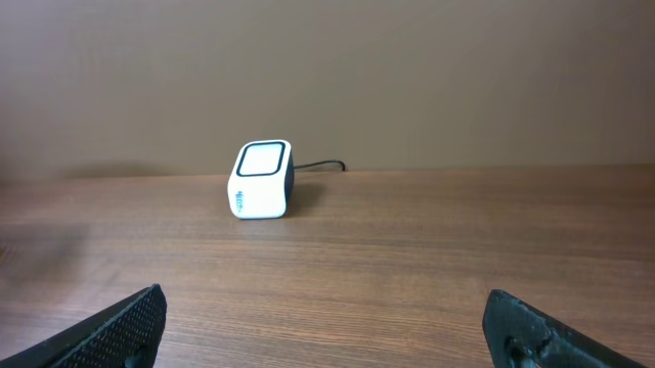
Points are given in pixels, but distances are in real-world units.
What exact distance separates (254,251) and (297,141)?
26.6 centimetres

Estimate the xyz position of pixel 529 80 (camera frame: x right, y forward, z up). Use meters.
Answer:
(0.318, 0.510, 0.159)

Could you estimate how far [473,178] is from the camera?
557 millimetres

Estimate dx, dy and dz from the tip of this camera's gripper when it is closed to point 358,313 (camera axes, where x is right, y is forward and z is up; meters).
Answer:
(0.034, 0.232, -0.094)

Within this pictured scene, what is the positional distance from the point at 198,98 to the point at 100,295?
15.21 inches

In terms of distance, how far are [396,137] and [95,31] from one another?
1.945 ft

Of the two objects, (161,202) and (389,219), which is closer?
(389,219)

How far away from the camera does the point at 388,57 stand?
0.537 m

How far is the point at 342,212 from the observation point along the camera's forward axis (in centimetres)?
50.9

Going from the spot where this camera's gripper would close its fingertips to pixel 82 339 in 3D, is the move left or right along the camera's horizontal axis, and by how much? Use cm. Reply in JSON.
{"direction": "left", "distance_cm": 4.7}

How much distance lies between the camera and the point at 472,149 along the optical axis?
22.82 inches

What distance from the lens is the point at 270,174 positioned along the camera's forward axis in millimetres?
508

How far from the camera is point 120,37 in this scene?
61.1 centimetres

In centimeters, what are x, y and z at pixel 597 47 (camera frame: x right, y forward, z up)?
(39.3, 47.4, 19.5)

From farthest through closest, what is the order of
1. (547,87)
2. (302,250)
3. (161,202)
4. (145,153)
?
(145,153) > (161,202) > (547,87) > (302,250)

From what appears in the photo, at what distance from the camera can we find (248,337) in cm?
31.4

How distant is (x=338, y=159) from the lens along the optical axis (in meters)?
0.640

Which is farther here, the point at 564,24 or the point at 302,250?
the point at 564,24

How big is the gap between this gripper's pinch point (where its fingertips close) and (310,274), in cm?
30.1

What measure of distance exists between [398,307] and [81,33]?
732mm

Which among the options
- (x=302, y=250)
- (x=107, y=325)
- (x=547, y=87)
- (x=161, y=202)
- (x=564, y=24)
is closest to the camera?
(x=107, y=325)

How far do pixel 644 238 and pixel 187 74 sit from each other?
0.719m

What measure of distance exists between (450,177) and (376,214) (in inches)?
6.75

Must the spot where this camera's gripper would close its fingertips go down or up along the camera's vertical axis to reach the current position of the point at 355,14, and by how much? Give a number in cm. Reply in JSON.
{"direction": "up", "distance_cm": 29.7}

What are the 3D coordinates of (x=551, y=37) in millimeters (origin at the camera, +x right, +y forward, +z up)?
(330, 479, 213)

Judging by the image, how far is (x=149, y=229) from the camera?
20.76 inches

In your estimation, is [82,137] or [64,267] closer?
[64,267]
